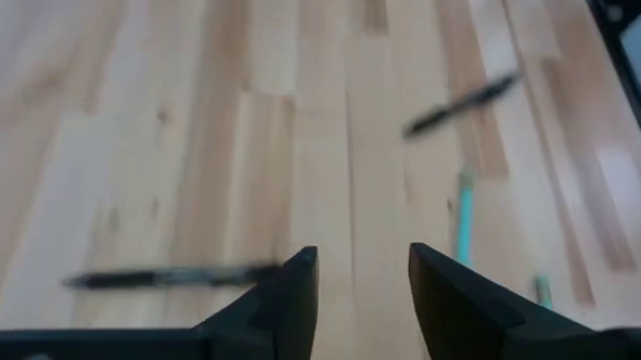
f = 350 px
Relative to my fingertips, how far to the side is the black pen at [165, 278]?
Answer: Best guess: 11.6 cm left.
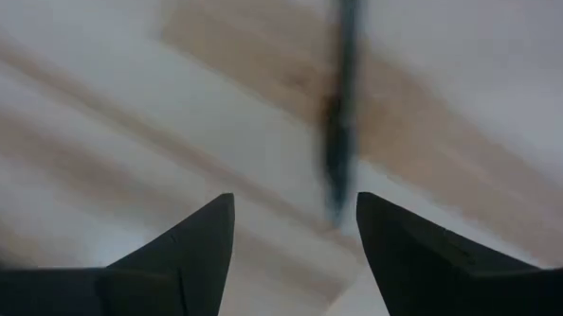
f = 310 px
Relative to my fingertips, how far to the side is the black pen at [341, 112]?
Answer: Best guess: 2.2 cm right.
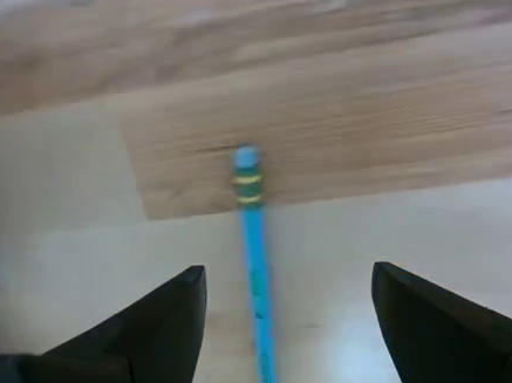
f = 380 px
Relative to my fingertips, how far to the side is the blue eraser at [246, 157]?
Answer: Best guess: 1.2 cm left.
